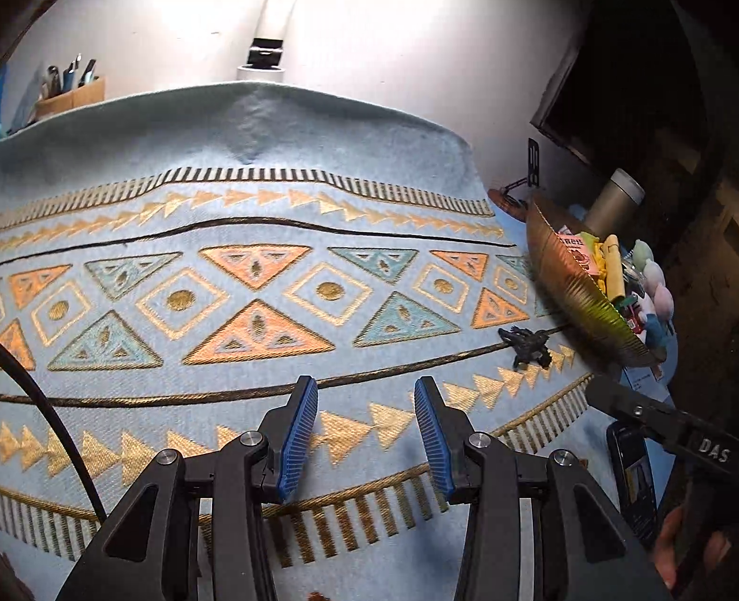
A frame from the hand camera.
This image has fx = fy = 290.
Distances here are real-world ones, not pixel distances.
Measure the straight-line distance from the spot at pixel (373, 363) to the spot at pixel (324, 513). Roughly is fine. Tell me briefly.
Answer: My estimate is 9 centimetres.
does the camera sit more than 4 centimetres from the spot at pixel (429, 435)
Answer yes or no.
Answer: yes
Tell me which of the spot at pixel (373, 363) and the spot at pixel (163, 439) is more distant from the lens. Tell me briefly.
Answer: the spot at pixel (373, 363)
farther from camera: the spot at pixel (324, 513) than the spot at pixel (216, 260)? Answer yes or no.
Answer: no
